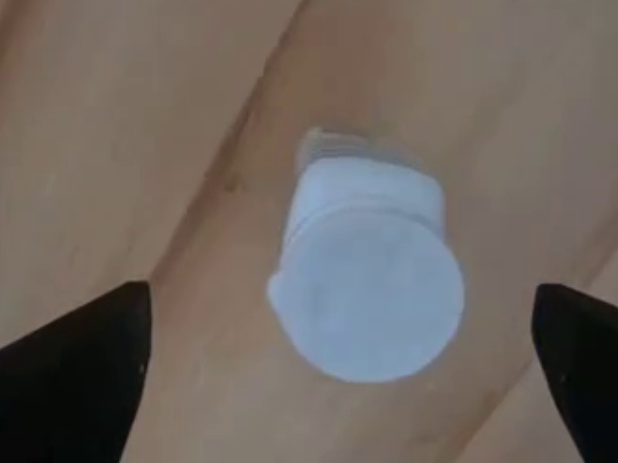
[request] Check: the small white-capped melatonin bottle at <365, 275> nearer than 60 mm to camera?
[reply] No
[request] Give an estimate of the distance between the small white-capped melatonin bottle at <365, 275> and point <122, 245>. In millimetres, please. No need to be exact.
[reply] 114 mm
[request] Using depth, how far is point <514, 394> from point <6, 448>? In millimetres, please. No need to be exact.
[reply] 209 mm
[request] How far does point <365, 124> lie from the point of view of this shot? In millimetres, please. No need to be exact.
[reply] 198 mm
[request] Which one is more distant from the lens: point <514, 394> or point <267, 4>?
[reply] Point <514, 394>
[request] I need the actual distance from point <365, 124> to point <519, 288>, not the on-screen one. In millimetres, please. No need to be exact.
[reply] 83 mm
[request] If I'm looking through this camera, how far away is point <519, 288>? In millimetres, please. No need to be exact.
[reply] 220 mm
